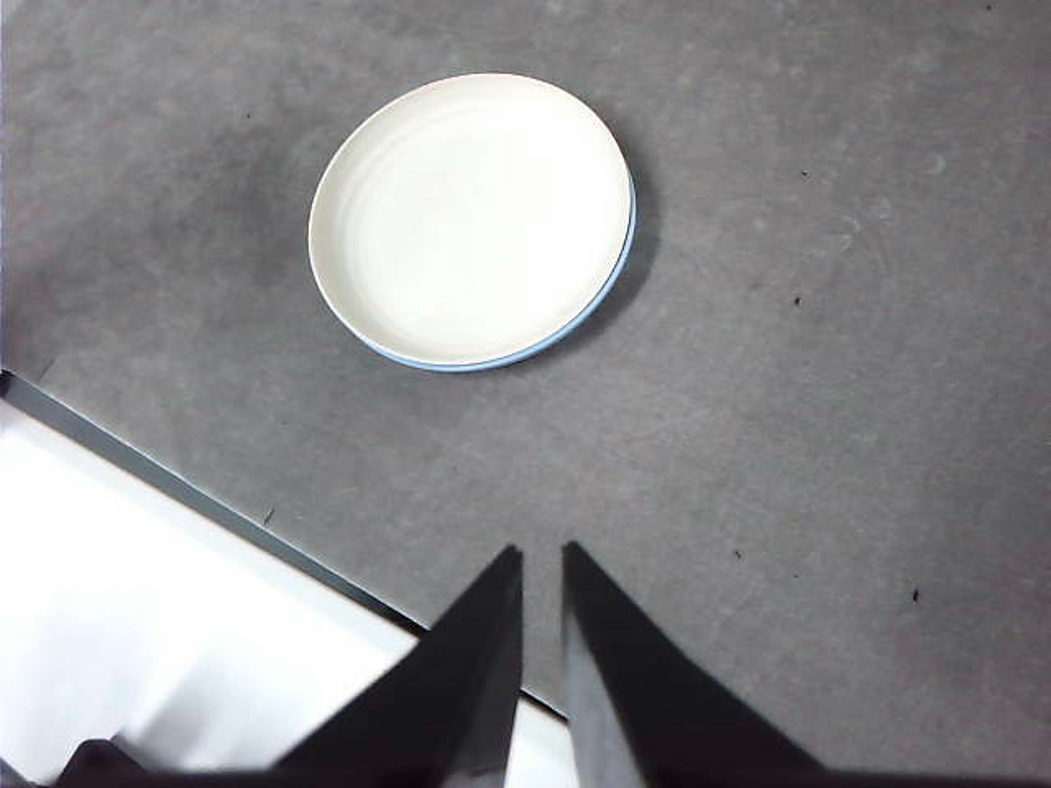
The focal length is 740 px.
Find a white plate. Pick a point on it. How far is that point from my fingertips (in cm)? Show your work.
Where the fingertips would meet: pixel (544, 569), depth: about 12.3 cm
White plate: pixel (472, 219), depth: about 47.8 cm
Forward = object depth - fingertip depth = 47.8 - 12.3 = 35.5 cm
Right of the fingertips: about -4.4 cm
Down from the fingertips: about -14.1 cm
Total distance = sqrt(forward^2 + right^2 + down^2) = sqrt(35.5^2 + (-4.4)^2 + (-14.1)^2) = 38.5 cm
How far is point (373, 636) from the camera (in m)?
0.397
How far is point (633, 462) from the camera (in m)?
0.404
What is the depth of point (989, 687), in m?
0.330
